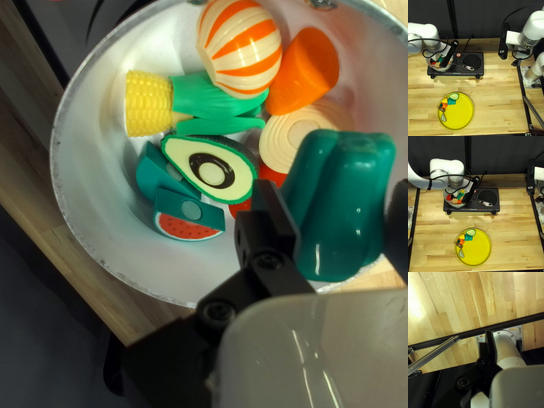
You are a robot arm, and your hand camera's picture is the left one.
<question>From the camera, how far is the striped ball seen at (239,57)? Reply in plain English.</question>
<answer>It's about 20 centimetres away.</answer>
<question>So how far away from us is the spot at (154,316) in this picture? Reply in plain English.</question>
<answer>About 52 centimetres from the camera.</answer>
<question>Please give distance of the avocado seen at (173,148) from the onion seen at (279,141). Reply in plain English.</question>
<answer>Best guess: 6 centimetres.</answer>
<question>So how far away from us is the pot seen at (91,200) in this picture? Reply in plain English.</question>
<answer>23 centimetres.</answer>
<question>The melon slice seen at (184,229) closer than 12 centimetres to the lens?</question>
<answer>No.</answer>
